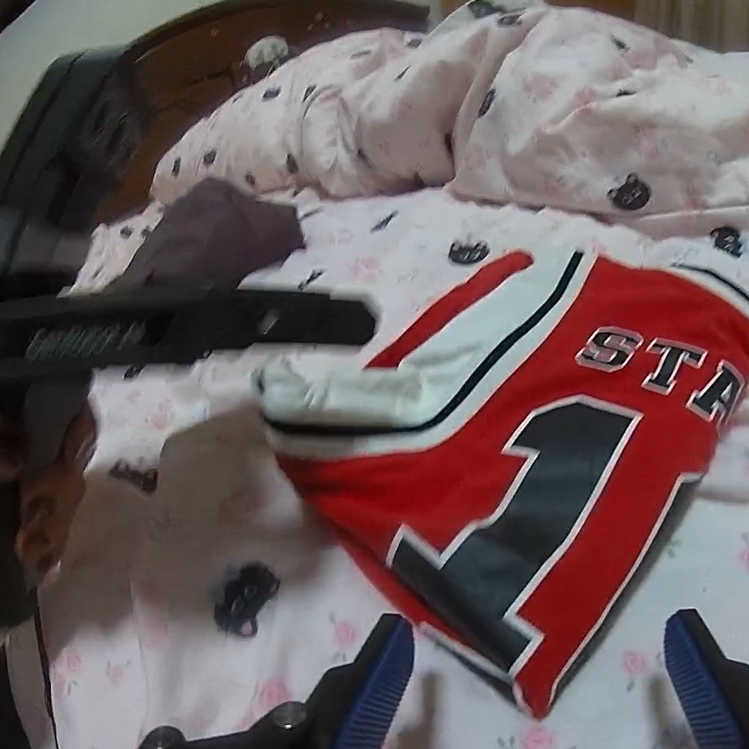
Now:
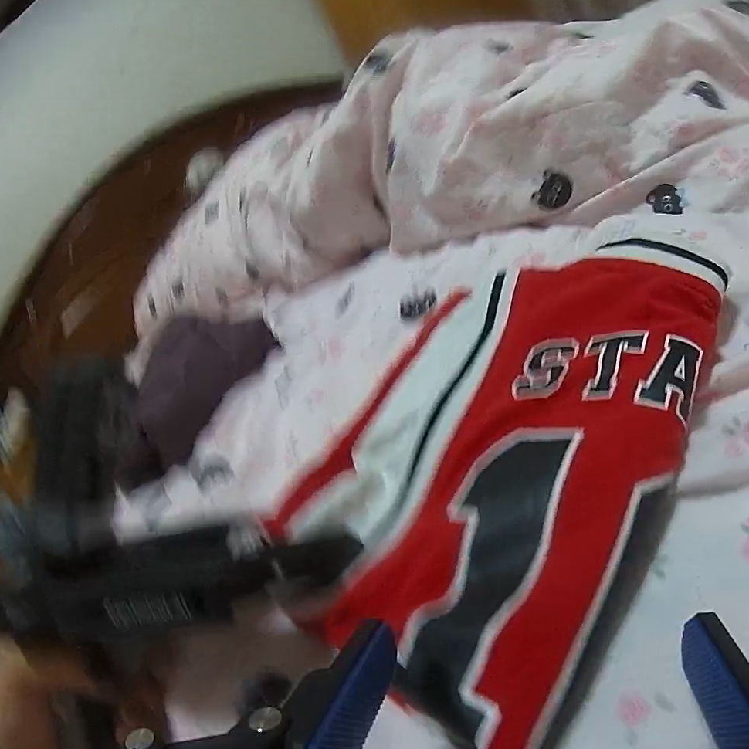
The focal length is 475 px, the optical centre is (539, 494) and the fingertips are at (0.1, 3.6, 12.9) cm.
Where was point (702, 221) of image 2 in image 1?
out of view
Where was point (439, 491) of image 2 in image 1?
[491, 421]
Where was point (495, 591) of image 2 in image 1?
[537, 526]
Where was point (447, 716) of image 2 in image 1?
[480, 630]
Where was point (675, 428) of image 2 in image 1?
[713, 439]
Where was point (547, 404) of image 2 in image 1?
[609, 380]
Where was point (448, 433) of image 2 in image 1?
[506, 374]
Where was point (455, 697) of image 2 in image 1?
[493, 614]
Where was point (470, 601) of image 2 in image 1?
[509, 528]
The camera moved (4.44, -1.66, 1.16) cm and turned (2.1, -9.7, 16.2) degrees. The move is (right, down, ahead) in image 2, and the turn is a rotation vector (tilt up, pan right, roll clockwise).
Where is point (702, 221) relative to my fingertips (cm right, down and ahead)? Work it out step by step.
Match in image 1: out of view, so can't triangulate
Depth ≈ 22.7 cm
Right of the camera ≈ 9.3 cm
Down from the camera ≈ -15.5 cm
From the fingertips = (right, down, depth) - fingertips = (9.3, -15.5, 22.7) - (0.1, 3.6, 12.9) = (9.2, -19.1, 9.8) cm
If I closed now, would that point be between the fingertips? no
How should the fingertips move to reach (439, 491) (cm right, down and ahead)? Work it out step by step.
Match in image 1: (491, 421)
Lens distortion: small
With the camera's turn undone = (491, 421) rotated by (-2.1, 9.7, -16.2) degrees = (555, 444)
Disparity in x = 555 - 439 = 116 px
Pixels from centre = 555 - 539 = 16 px
Depth = (focal length × move right - pixels from centre × move ahead) / disparity = (475 × 4.44 - 16 × 1.16) / 116 = (2109 - 18.56) / 116 = 2090.44 / 116 = 18.0 cm
Right of the camera = (x - centre x) × depth / focal length = (439 - 539) × 18.0 / 475 = -3.8 cm
Down from the camera = (y - centre y) × depth / focal length = (491 - 494) × 18.0 / 475 = -0.1 cm
From the fingertips = (right, down, depth) - fingertips = (-3.8, -0.1, 18.0) - (0.1, 3.6, 12.9) = (-3.9, -3.7, 5.1) cm
If I closed now, would that point be between the fingertips? no
